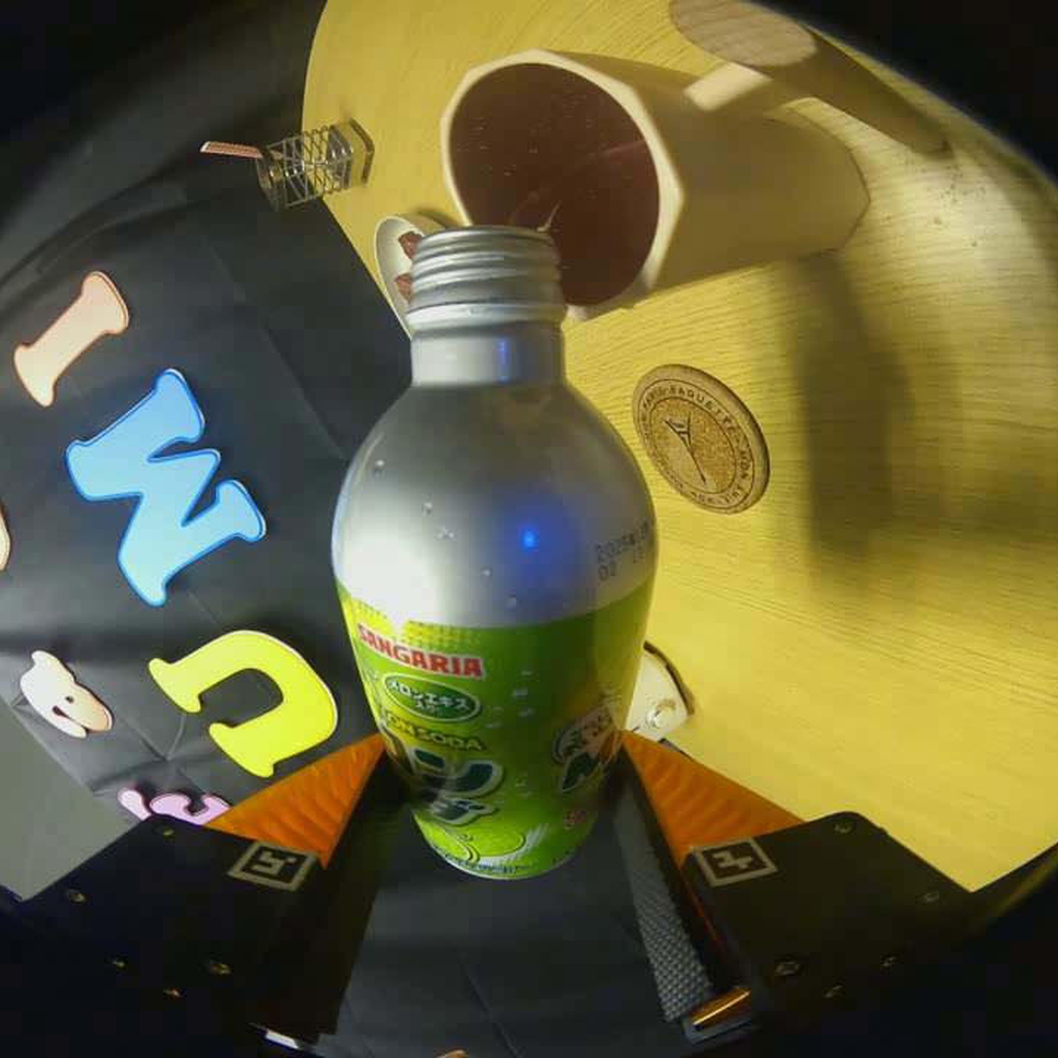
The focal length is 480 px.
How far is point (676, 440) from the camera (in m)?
0.256
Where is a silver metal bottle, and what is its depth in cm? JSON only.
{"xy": [492, 515], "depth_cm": 7.1}
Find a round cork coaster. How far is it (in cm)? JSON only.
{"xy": [700, 435], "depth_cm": 23.5}
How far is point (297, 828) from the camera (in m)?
0.083
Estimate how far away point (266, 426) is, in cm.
63.6
